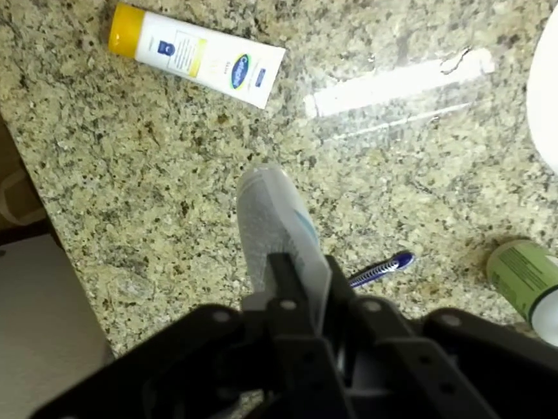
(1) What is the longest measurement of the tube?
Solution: Approx. 16 cm.
